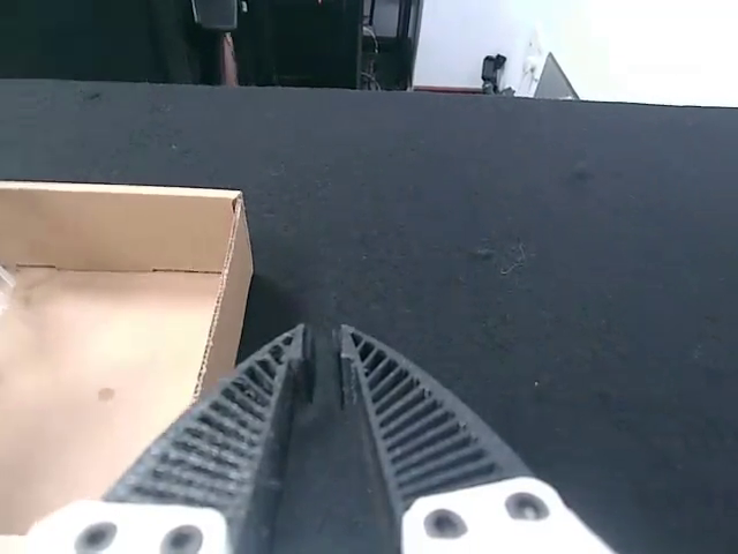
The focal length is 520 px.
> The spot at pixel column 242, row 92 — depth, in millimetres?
About 407 millimetres.
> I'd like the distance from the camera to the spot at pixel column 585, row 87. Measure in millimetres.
It's about 1043 millimetres away.
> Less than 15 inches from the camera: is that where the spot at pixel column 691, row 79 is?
No
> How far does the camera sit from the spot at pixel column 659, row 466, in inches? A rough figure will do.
Estimated at 8 inches.
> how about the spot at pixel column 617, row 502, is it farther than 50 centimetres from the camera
No
